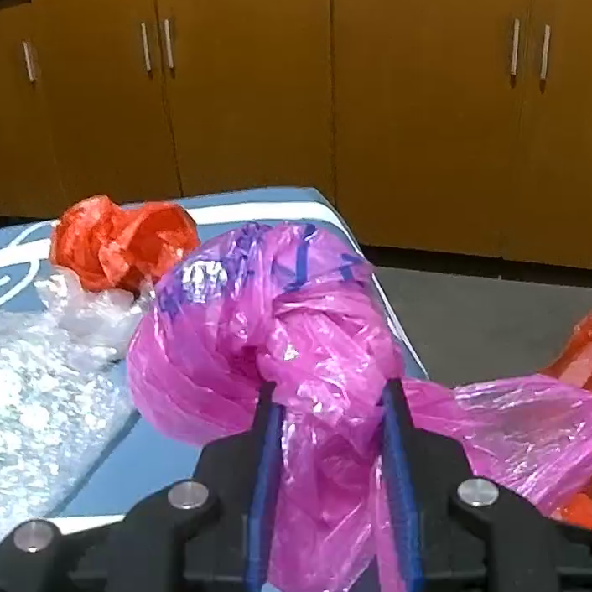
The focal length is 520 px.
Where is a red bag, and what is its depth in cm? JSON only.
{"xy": [109, 244], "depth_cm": 27.4}
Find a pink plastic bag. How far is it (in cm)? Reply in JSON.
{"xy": [277, 304], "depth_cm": 12.3}
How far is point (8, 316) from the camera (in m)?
0.24
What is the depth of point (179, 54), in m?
1.00
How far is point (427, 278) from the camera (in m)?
1.18
